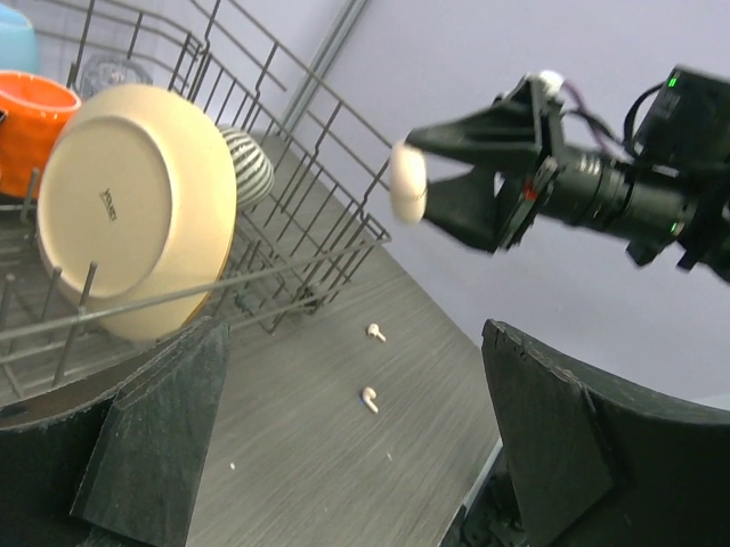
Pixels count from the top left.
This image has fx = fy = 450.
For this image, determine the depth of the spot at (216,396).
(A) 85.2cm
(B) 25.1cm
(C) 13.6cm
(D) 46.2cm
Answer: C
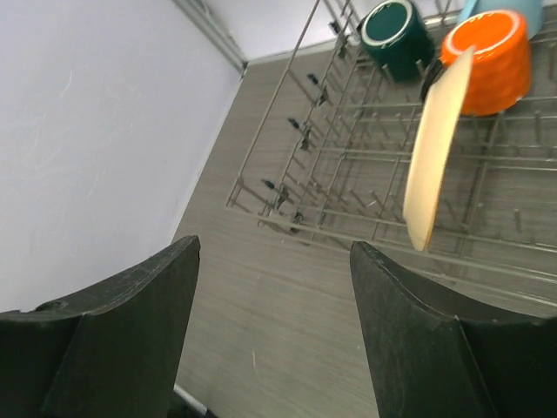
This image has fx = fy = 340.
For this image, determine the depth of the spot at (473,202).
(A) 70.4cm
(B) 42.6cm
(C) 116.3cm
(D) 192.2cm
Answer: B
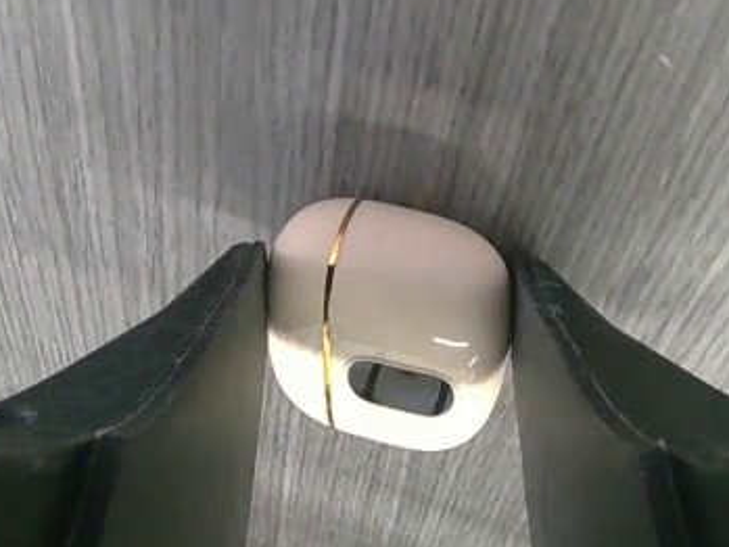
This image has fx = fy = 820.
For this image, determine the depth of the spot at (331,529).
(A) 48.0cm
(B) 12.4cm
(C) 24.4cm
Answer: C
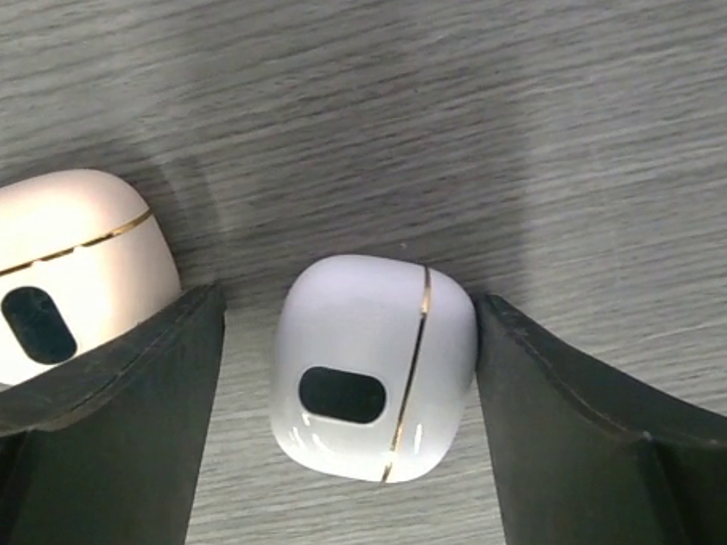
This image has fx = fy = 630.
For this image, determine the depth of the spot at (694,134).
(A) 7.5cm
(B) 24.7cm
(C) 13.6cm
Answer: C
